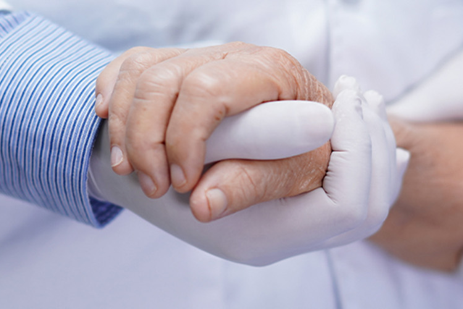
Query: Depth of the white latex glove at x=282, y=217 from the viewer? Round it. Spell it out.
Result: Twenty-nine centimetres
Query: Please give distance of the white latex glove at x=282, y=217 from pixel x=37, y=146. Round it. Spell it out.
Result: Twelve centimetres
Query: What's the depth of pixel x=157, y=259 in this frame? Round it. Spell it out.
Result: Forty-three centimetres
Query: Which is closer to where the photo was taken from, pixel x=184, y=175 or pixel x=37, y=146?
Result: Pixel x=184, y=175
